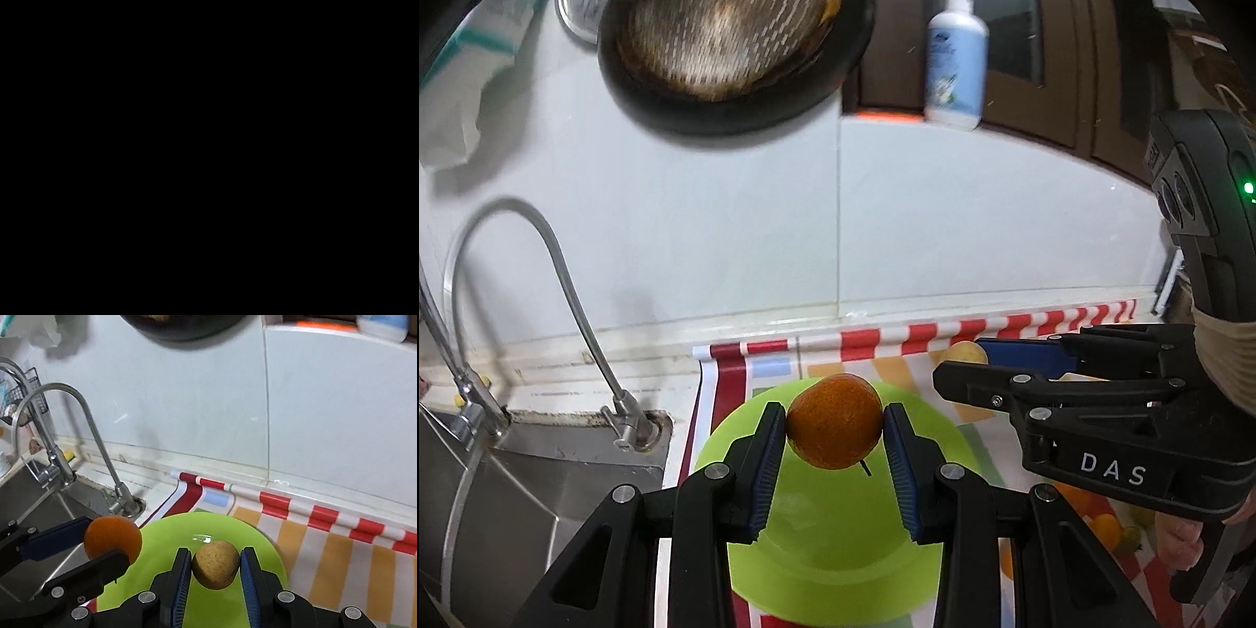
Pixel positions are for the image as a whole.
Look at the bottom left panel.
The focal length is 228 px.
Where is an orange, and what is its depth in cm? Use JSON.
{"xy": [113, 537], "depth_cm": 13.2}
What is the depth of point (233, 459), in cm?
32.4
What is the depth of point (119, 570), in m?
0.119
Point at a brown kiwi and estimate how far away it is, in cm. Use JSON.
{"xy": [216, 564], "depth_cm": 11.2}
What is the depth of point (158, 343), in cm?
25.0
